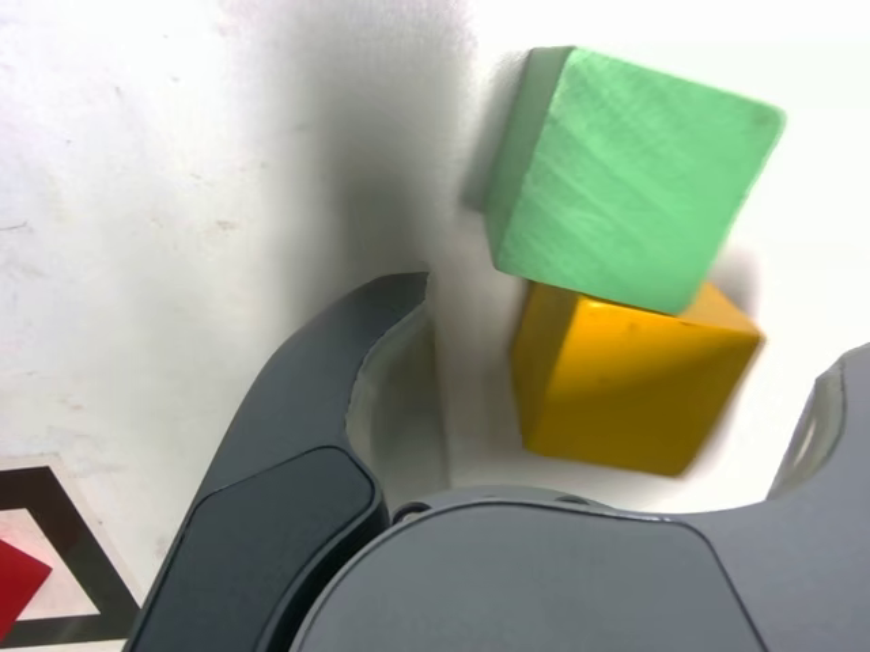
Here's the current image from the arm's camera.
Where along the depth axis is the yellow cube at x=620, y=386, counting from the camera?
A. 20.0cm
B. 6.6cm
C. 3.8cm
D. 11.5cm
D
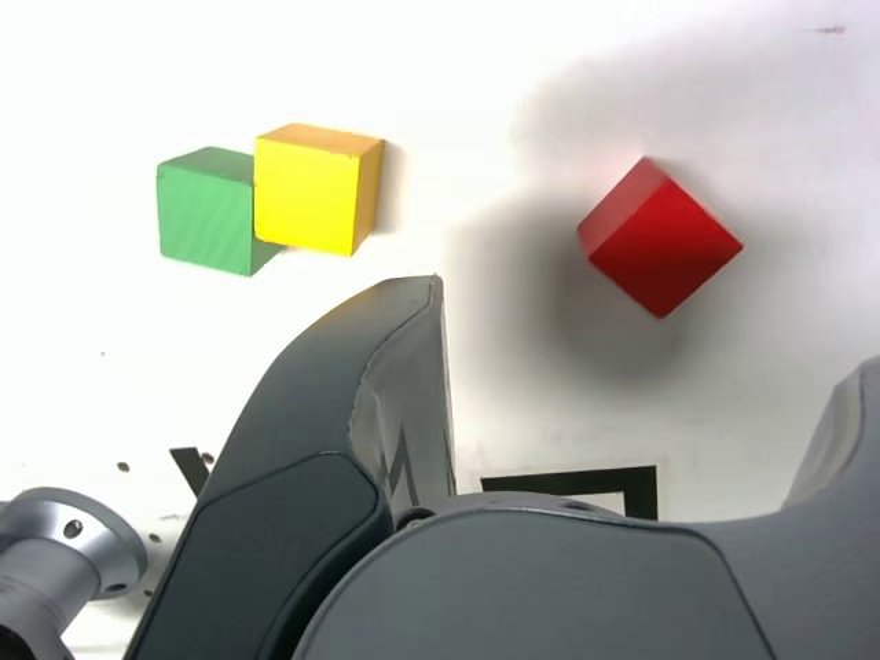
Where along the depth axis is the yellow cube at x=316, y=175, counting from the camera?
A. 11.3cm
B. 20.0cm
B
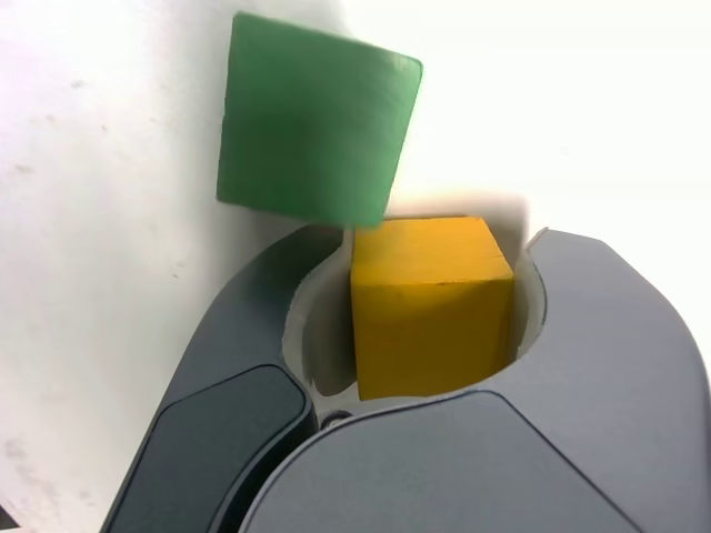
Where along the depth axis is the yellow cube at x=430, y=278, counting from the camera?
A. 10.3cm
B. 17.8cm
A
